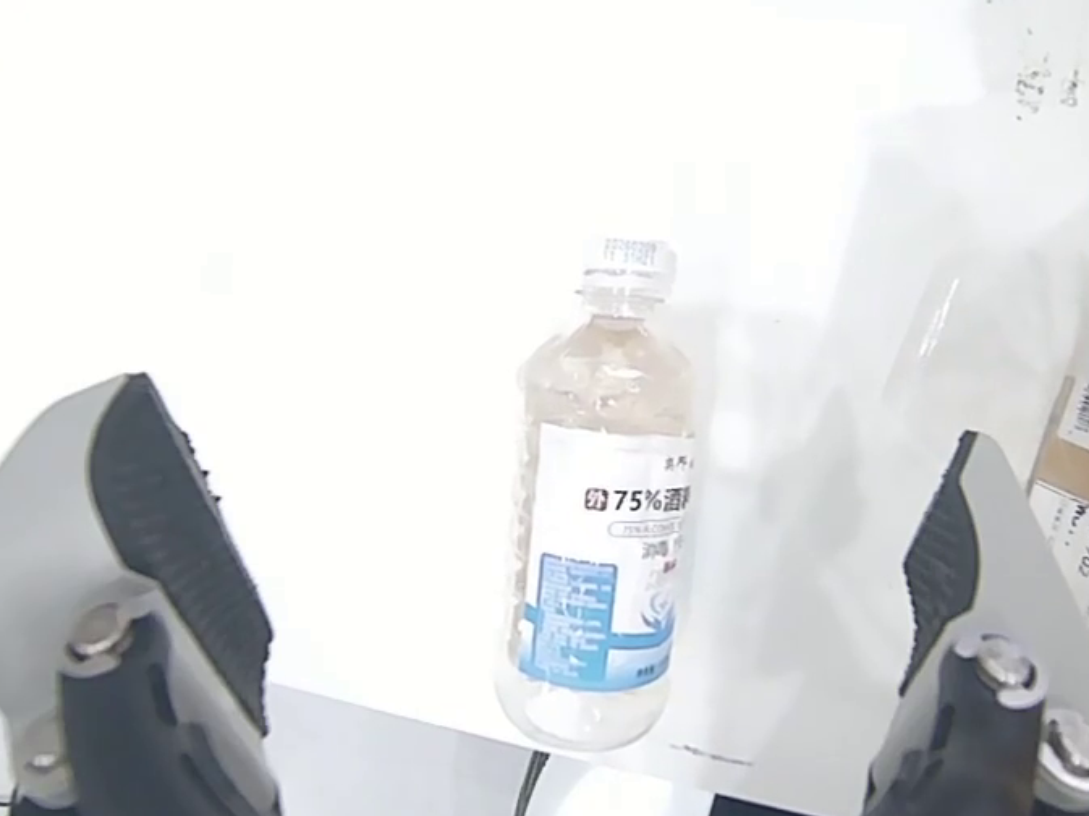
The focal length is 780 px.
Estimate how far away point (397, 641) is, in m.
0.339
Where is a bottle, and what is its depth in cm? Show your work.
Location: (604, 514)
Edges: (580, 755), (625, 237)
Apparent size = √((625 − 580)² + (755 − 237)²) = 520 px
Real size ≈ 18.4 cm
Distance = focal length × real size ÷ apparent size = 780 × 18.4 ÷ 520 = 27.6 cm
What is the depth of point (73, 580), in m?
0.086
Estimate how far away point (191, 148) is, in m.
0.308
